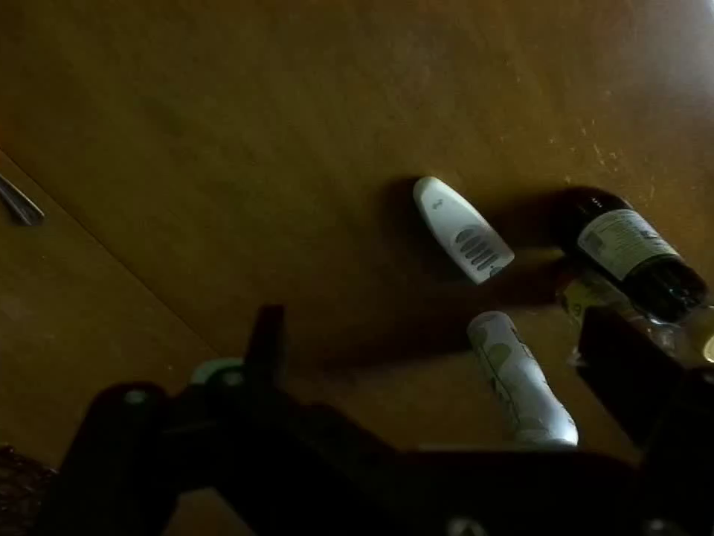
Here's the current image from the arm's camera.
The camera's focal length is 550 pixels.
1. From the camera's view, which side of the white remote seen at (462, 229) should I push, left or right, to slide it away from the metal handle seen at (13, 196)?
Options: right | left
left
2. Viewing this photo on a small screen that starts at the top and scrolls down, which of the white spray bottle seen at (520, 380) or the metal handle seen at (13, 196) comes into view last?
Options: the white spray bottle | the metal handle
the white spray bottle
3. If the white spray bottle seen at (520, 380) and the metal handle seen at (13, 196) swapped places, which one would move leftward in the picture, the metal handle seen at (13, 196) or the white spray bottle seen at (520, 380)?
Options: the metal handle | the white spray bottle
the white spray bottle
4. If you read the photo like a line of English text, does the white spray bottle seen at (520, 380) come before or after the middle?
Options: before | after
after
